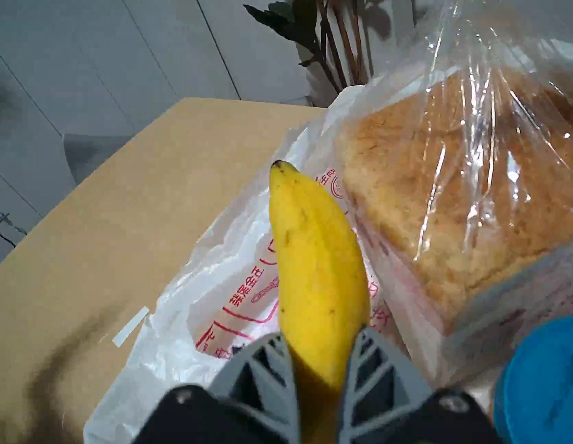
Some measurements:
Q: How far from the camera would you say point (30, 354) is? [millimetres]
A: 334
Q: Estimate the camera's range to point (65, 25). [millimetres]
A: 1752
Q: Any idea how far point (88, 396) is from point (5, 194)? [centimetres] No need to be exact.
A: 210
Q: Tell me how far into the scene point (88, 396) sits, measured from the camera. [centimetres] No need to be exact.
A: 28
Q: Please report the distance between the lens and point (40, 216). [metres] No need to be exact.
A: 1.97
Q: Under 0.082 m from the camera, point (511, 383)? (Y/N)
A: N.
